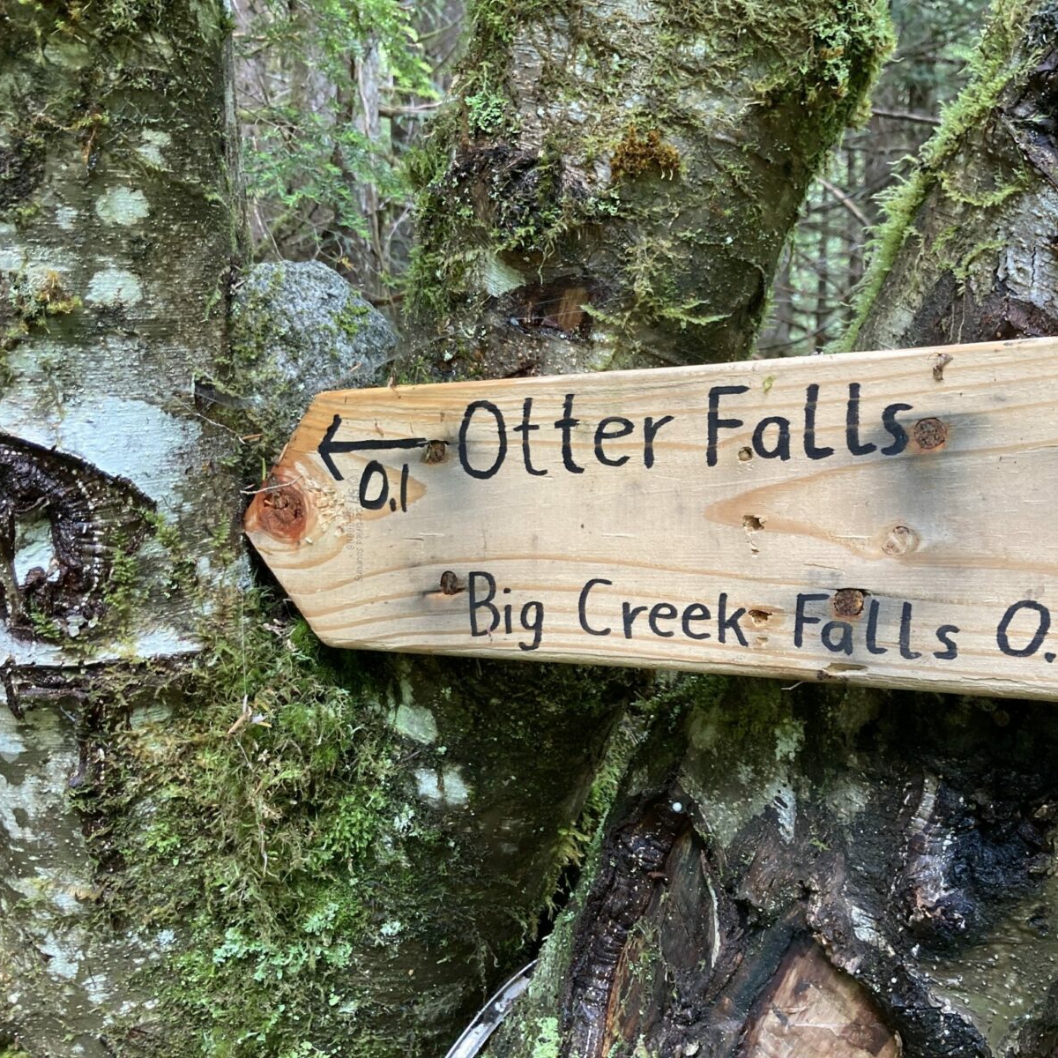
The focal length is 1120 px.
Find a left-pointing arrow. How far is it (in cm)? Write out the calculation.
Pixel: (356, 446)
Edges: (319, 449), (425, 441)
Span in pixels = sqrt((425 - 319)^2 + (449 - 441)^2) = 106 px
Real span: about 5.0 cm
Depth = focal length * real span / span in pixels = 1120 * 5.0 / 106 = 52.8 cm
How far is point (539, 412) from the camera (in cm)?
48.0
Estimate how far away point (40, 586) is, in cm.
50.9
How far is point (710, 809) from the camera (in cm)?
48.0
